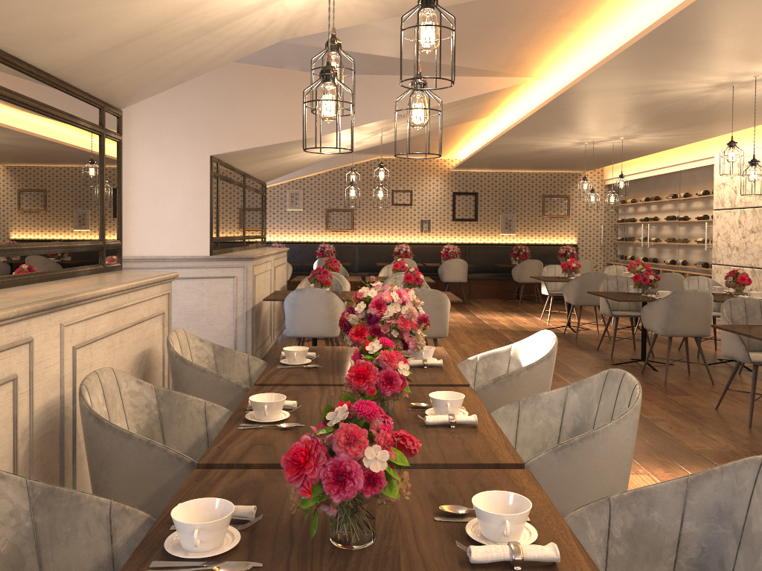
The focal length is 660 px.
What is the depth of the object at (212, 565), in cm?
124.4
